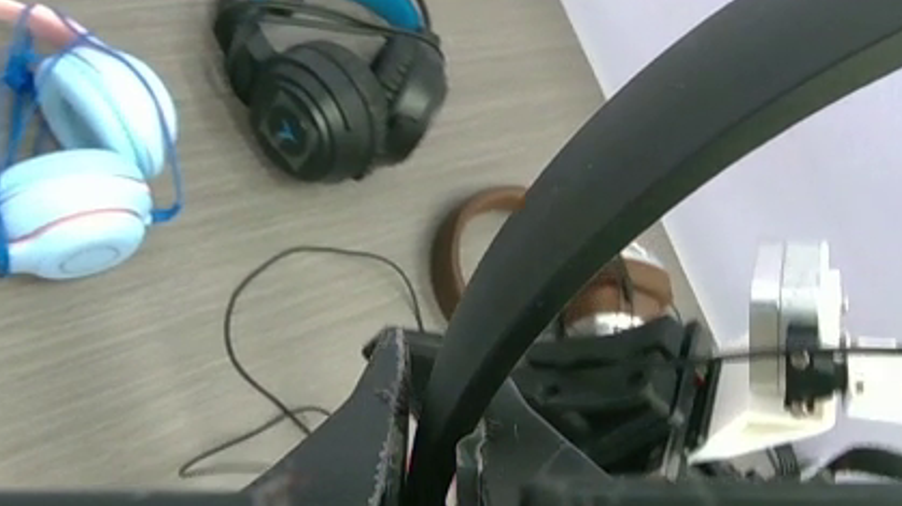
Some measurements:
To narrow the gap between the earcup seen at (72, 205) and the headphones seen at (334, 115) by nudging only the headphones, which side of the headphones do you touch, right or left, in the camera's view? Right.
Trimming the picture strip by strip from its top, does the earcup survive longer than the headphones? Yes.
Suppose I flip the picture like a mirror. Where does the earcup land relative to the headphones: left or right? Right.
